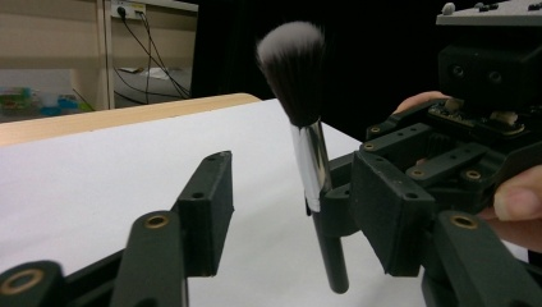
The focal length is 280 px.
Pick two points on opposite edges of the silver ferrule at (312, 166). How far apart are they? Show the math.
Real span ≈ 1.2 cm
Edges: (299, 169), (327, 164)
Apparent span = sqrt((327 - 299)^2 + (169 - 164)^2) = 28 px
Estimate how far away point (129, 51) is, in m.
1.45
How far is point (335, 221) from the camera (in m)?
0.12
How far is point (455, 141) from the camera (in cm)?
15.4
